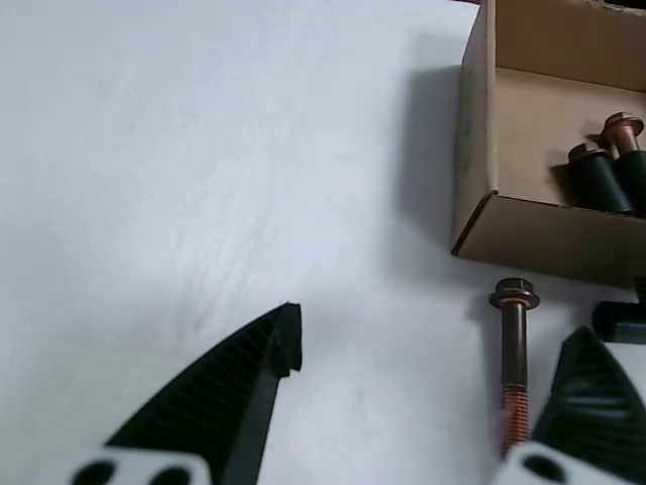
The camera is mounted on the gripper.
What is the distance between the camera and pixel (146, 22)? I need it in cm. Roughly 30.1 centimeters.
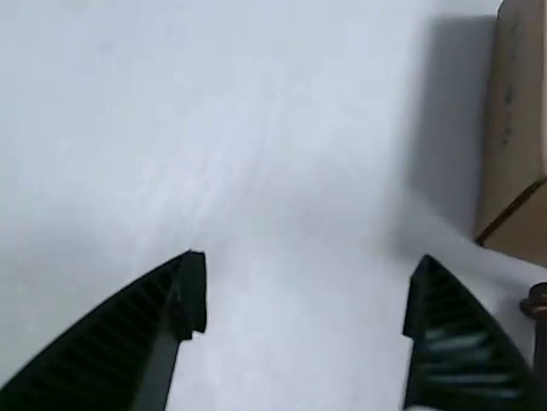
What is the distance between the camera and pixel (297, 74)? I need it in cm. Roughly 25.9 centimeters.
